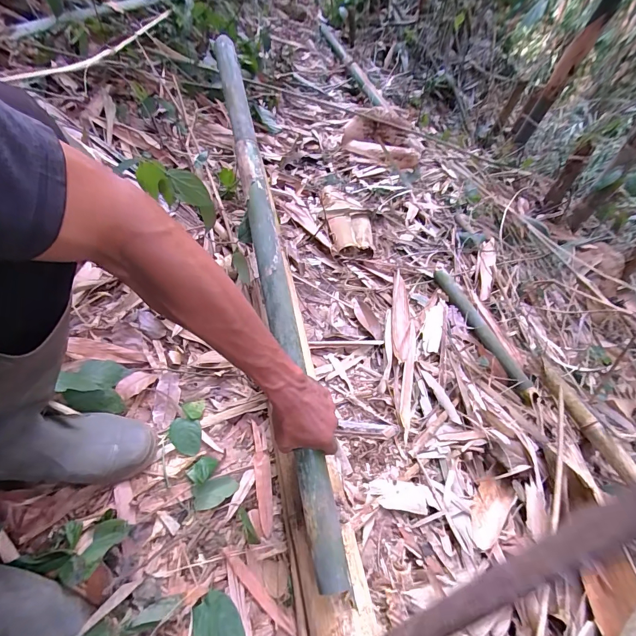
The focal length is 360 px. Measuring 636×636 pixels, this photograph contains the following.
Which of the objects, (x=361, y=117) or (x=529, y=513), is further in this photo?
(x=361, y=117)

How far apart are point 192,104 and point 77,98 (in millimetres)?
362

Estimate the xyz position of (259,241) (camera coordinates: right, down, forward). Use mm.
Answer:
(-89, -117, 550)

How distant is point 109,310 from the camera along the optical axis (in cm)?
66.4

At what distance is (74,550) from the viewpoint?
44.7 centimetres

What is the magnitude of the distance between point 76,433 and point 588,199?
184.7 cm

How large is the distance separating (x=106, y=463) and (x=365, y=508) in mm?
381

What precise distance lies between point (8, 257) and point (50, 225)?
0.115ft

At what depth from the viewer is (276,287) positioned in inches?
20.65

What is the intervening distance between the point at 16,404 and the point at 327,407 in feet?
1.105

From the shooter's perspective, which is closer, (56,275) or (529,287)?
(56,275)

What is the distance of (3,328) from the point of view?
0.303 meters

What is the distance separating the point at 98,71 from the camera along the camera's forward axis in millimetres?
1001

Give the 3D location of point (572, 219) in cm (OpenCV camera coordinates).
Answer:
(108.3, -41.9, 152.1)

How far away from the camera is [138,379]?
58.5 cm

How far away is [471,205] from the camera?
121.5cm

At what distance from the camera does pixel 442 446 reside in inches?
25.47

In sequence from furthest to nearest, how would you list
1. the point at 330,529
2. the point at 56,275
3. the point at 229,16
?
the point at 229,16 > the point at 330,529 > the point at 56,275

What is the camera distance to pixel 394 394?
68.6 cm

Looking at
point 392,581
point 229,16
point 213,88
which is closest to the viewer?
point 392,581

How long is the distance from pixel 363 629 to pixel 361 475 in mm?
209

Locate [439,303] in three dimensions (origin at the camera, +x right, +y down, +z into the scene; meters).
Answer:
(0.298, -0.036, 0.883)

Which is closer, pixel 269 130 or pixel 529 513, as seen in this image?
pixel 529 513
